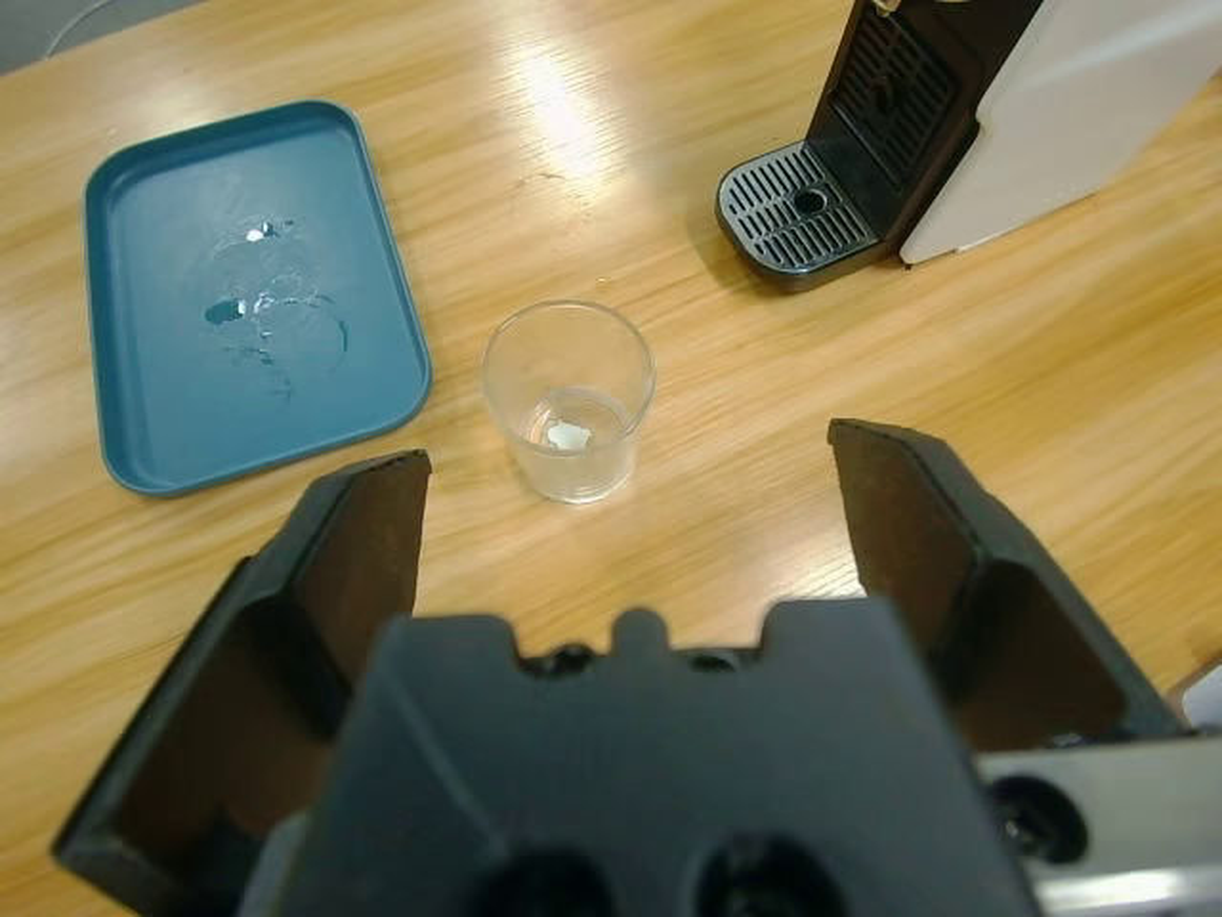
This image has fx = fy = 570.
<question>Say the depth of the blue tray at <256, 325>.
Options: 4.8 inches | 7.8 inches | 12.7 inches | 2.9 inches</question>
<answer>12.7 inches</answer>
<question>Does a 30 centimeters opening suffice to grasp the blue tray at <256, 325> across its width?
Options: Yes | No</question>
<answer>Yes</answer>
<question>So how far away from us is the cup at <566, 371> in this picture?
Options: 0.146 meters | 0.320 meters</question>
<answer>0.320 meters</answer>
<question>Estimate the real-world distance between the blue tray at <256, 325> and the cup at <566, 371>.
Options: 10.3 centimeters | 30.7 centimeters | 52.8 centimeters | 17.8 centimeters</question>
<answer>17.8 centimeters</answer>
